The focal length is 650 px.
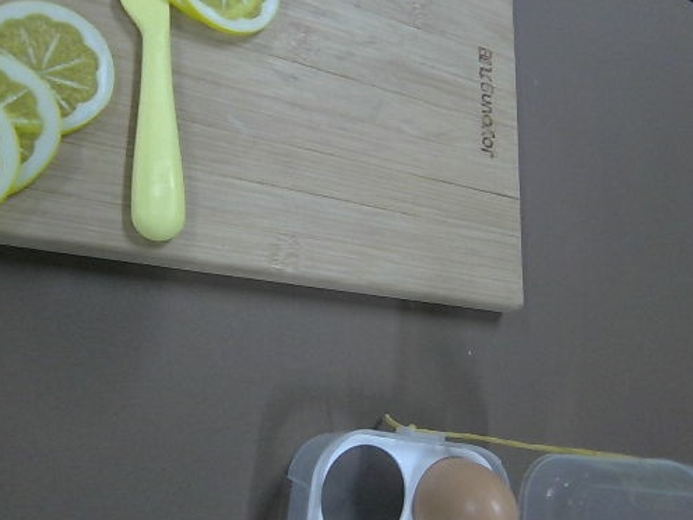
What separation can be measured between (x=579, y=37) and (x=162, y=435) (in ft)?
1.255

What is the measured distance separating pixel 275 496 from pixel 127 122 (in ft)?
0.579

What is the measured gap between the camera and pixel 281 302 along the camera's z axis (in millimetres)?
311

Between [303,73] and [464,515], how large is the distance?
218 mm

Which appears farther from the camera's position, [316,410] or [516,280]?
[516,280]

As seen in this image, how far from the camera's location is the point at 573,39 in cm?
45.5

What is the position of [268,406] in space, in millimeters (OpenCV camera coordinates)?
(-35, 67, 297)

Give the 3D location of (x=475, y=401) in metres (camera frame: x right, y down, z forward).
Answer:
(0.069, 0.076, 0.352)

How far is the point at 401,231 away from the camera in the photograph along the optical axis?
13.11 inches

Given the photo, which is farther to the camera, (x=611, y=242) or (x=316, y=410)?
(x=611, y=242)

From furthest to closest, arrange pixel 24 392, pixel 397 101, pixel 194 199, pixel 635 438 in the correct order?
pixel 635 438, pixel 397 101, pixel 194 199, pixel 24 392

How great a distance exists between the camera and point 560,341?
390mm

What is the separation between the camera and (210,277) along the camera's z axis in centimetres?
29.7

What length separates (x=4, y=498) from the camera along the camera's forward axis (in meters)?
0.242

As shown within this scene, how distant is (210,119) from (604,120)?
0.948 feet

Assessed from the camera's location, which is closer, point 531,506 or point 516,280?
point 531,506

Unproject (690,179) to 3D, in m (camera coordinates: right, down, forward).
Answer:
(0.255, -0.060, 0.486)

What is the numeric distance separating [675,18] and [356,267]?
38.4cm

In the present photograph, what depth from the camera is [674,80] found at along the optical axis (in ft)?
1.649

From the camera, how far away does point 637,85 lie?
0.480m

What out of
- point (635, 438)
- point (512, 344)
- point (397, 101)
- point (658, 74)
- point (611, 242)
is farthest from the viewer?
point (658, 74)

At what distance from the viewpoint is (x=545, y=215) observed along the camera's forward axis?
406 millimetres

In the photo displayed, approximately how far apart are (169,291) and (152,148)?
6.3cm
